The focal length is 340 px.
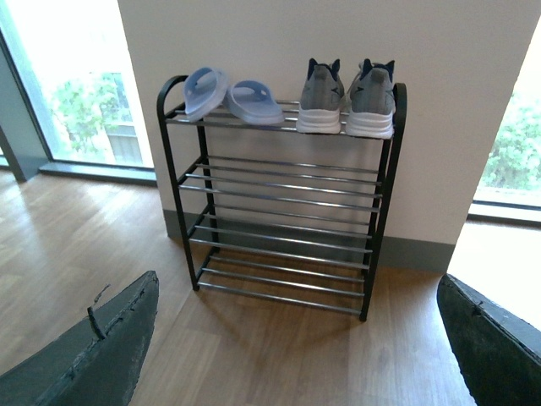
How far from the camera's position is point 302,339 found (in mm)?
859

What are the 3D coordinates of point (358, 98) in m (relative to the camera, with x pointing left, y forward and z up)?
(-0.157, 0.597, 0.193)

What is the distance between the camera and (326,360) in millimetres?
811

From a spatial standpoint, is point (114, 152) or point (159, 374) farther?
point (114, 152)

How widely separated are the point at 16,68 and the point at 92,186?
0.585m

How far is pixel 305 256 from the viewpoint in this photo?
108.9 cm

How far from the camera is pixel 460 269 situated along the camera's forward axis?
104.9 centimetres

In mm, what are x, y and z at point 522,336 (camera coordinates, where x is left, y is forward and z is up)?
(-55, 73, -28)

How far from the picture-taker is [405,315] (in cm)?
91.0

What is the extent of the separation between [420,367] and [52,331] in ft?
3.152

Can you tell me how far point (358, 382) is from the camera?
0.766m

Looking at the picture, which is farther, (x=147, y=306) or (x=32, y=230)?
(x=32, y=230)

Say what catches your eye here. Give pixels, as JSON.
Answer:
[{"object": "rack", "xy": [376, 220]}]

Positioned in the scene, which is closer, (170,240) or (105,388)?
(105,388)

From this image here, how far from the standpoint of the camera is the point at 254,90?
693mm

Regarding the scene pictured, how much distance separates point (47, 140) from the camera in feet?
5.422

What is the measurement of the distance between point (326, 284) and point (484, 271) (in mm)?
499

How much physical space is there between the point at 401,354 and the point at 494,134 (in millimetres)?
566
